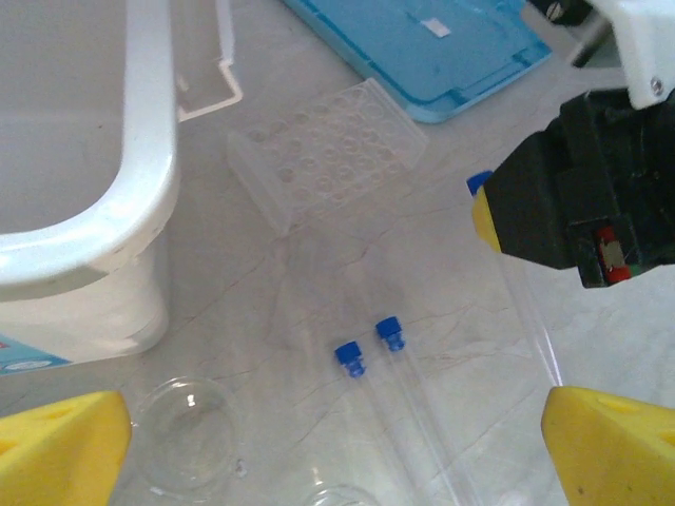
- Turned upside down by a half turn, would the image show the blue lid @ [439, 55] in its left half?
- Yes.
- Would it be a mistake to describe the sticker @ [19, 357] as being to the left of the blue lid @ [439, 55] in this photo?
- No.
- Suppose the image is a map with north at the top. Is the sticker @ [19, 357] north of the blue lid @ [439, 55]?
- No.
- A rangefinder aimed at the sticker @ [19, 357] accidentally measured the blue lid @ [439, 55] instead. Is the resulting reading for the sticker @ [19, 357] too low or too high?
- Too high.
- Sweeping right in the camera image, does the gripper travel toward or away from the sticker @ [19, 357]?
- Away from.
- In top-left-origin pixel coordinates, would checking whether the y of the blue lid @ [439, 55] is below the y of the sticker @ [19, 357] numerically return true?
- Yes.
